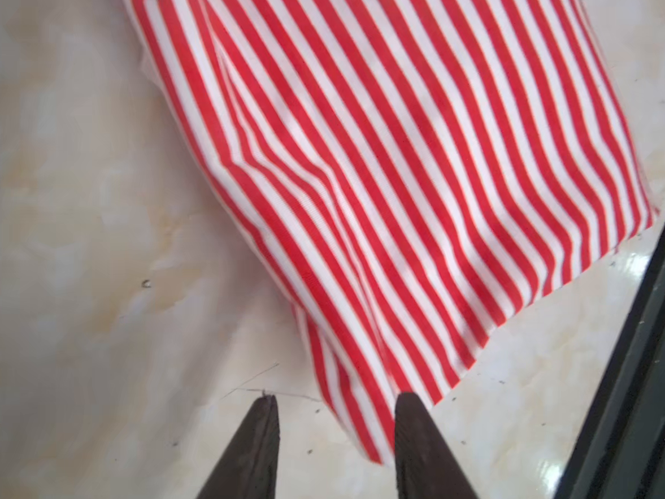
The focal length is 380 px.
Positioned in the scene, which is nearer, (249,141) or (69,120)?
(249,141)

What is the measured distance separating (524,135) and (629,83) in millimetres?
89

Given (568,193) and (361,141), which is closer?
(361,141)

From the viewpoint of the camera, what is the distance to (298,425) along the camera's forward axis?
18.3 centimetres

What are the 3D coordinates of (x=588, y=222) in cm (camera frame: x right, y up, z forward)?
(12.2, 1.3, 18.1)

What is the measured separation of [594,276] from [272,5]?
0.672 feet

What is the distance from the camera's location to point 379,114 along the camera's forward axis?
148 millimetres

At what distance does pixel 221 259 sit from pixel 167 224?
0.088 ft

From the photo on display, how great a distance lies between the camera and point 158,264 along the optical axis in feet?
0.539

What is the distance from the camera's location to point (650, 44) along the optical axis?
20.1cm

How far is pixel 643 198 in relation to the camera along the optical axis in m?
0.199

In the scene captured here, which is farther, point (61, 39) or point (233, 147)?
point (61, 39)

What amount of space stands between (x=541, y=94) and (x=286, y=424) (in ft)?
0.603

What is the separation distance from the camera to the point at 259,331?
17.5 centimetres

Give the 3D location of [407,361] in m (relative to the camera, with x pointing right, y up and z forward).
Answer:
(0.032, -0.043, 0.165)

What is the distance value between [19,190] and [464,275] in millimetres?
188

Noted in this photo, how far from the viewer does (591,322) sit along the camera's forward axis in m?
0.210

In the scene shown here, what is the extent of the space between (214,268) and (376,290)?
71 mm

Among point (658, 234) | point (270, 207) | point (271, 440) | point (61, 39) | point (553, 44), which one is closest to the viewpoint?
point (271, 440)

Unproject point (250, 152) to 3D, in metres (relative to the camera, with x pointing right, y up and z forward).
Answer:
(-0.029, 0.032, 0.129)

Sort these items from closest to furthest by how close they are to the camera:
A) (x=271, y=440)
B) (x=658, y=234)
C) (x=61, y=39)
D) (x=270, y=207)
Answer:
(x=271, y=440) < (x=270, y=207) < (x=61, y=39) < (x=658, y=234)

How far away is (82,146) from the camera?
154mm

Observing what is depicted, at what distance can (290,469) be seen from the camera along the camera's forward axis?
18.5 cm
